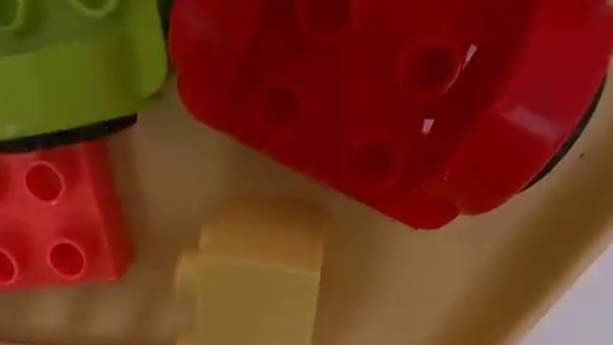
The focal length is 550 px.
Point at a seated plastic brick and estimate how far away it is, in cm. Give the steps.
Pixel: (414, 57)
Edges: (176, 68), (606, 68)
Span in the image = 606 - 176 = 430 px
Actual span ≈ 6.0 cm
Depth = focal length × actual span / span in the image = 550 × 6.0 / 430 = 7.7 cm
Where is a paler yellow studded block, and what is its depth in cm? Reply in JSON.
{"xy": [250, 276], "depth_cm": 9.0}
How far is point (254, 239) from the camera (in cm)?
9.4
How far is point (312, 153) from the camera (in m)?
0.09
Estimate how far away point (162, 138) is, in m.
0.11
